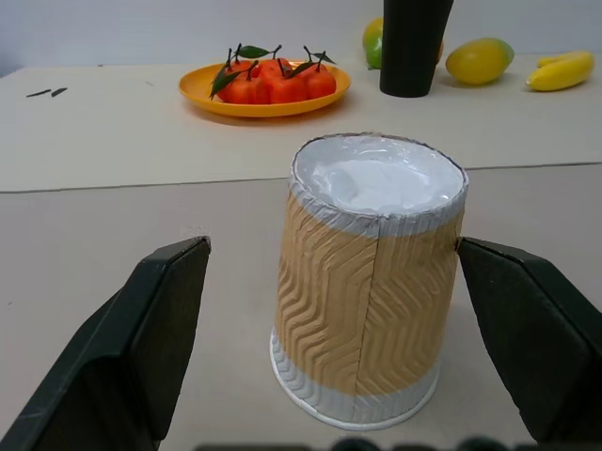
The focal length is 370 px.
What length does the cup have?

About 0.104 meters

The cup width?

About 0.057 meters

